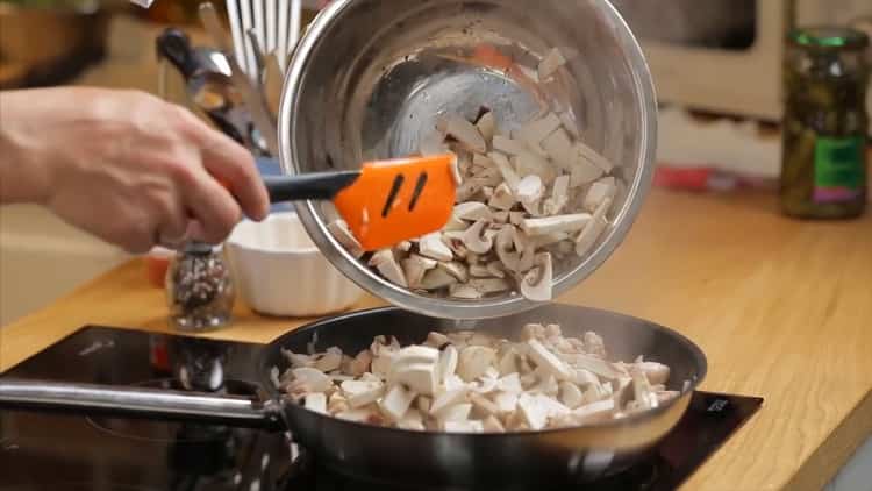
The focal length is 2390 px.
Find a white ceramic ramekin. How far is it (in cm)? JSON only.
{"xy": [285, 270], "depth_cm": 182.2}
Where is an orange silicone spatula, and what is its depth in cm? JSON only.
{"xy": [380, 198], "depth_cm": 150.9}
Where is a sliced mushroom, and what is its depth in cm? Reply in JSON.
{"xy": [555, 223], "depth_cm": 159.1}
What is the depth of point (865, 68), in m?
2.094
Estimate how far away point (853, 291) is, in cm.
189.5
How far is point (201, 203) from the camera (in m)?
1.422
